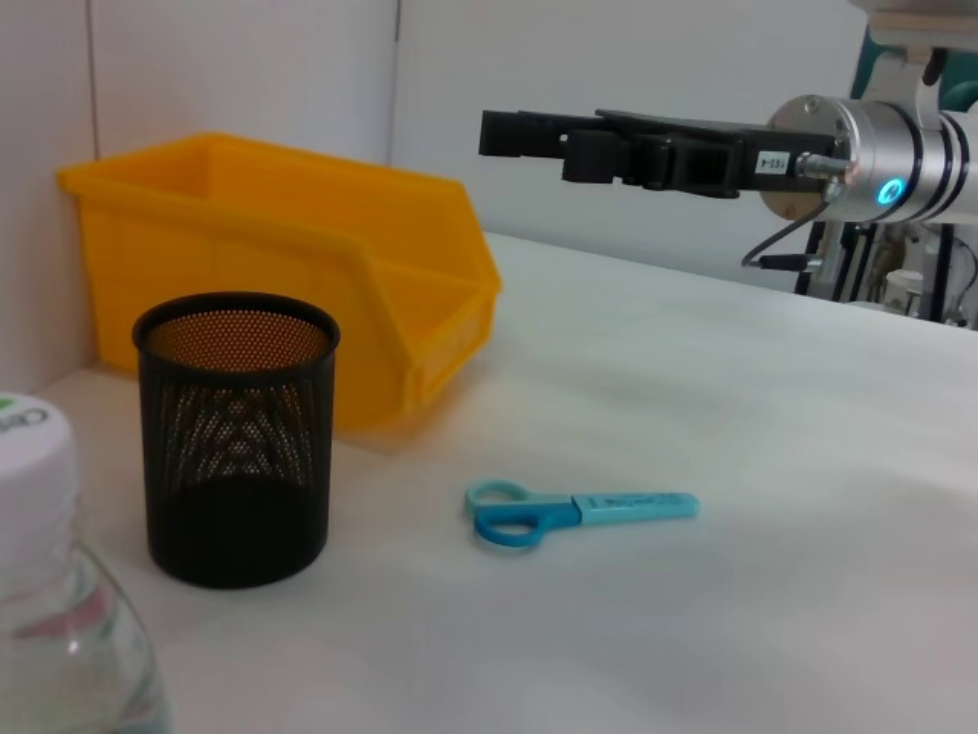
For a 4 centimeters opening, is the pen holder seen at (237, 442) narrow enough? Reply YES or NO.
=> NO
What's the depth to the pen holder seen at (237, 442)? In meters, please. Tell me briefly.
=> In camera coordinates, the pen holder seen at (237, 442) has a depth of 0.372 meters.
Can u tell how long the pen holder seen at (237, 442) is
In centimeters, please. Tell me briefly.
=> A ruler laid along the pen holder seen at (237, 442) would read about 12.8 centimeters.
